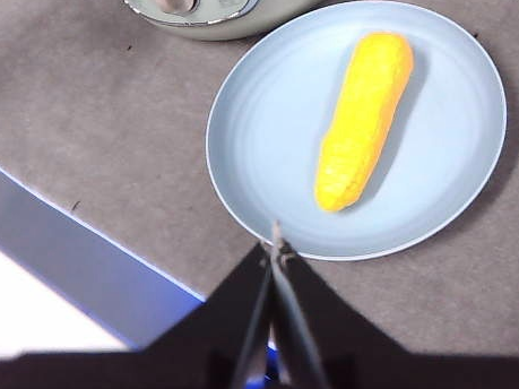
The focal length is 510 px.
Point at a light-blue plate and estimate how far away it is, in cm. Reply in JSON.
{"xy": [273, 107], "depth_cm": 38.6}
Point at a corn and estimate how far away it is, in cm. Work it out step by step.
Pixel: (381, 62)
Edges: (326, 211), (392, 34)
Size in pixels = √((392 - 326)² + (211 - 34)²) = 189 px
Real size ≈ 12.7 cm
Depth = focal length · real size / size in pixels = 510 · 12.7 / 189 = 34.3 cm
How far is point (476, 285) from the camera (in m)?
0.292
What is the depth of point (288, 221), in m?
0.336
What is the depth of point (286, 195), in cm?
34.8
